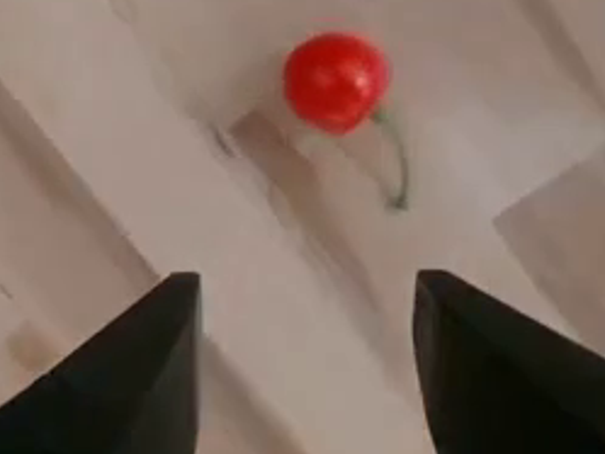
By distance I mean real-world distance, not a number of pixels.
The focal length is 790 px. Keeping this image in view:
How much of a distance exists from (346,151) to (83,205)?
7.8 centimetres

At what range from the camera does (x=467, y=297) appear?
0.320 ft

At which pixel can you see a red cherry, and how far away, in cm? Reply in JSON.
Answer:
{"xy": [336, 78], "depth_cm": 19.0}

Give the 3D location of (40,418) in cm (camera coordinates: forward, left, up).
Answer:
(6.5, 2.2, -1.6)

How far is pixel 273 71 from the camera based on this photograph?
210 millimetres

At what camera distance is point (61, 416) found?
66 millimetres

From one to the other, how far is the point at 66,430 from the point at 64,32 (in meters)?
0.169

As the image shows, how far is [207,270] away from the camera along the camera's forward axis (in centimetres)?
23.2

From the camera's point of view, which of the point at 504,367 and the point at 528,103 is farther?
the point at 528,103

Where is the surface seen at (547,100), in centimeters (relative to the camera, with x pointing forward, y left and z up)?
(20.8, -6.3, 3.3)

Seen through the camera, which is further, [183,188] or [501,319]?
[183,188]

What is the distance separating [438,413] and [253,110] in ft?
0.432

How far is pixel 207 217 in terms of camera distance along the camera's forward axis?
226mm

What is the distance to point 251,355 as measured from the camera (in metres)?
0.241

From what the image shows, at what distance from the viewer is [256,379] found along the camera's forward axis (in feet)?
0.800

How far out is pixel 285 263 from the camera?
0.230 m

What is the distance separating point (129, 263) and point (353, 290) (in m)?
0.066

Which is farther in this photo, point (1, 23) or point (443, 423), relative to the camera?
point (1, 23)
